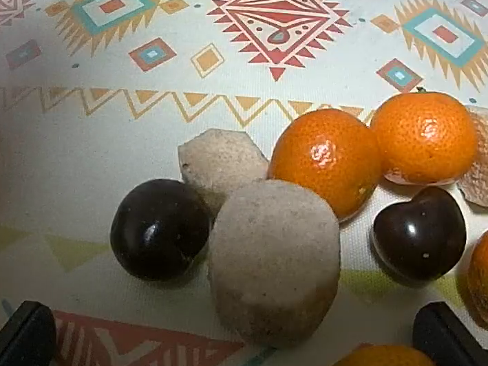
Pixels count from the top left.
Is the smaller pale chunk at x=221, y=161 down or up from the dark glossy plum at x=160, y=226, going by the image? Up
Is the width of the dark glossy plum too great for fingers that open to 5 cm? No
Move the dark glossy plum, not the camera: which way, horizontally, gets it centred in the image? Right
